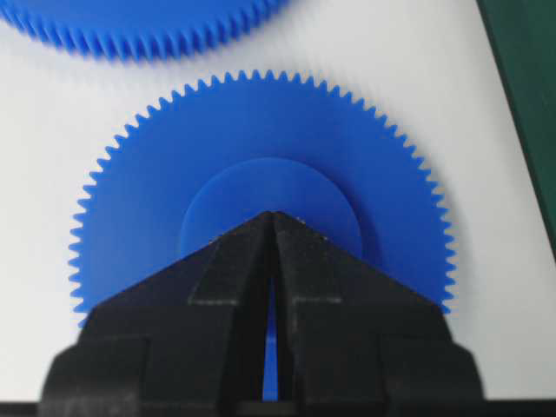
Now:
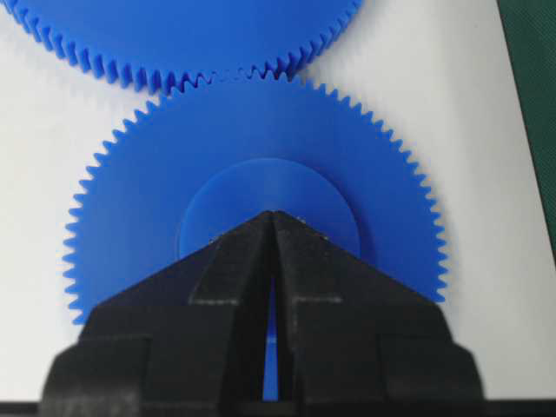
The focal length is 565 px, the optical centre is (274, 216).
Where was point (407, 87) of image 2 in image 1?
out of view
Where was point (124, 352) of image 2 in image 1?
on the gripper
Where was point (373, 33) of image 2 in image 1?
out of view
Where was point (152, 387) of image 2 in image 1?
on the gripper
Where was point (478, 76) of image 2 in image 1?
out of view
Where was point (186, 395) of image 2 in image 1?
on the gripper
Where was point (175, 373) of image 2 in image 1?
on the gripper
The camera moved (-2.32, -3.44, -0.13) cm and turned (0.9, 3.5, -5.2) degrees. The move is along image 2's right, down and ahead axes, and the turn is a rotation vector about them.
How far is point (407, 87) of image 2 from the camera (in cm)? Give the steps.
In image 1: out of view, so can't triangulate
Depth ≈ 20.8 cm
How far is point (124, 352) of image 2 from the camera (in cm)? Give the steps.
In image 1: it moves with the camera, so can't triangulate
Depth ≈ 7.1 cm
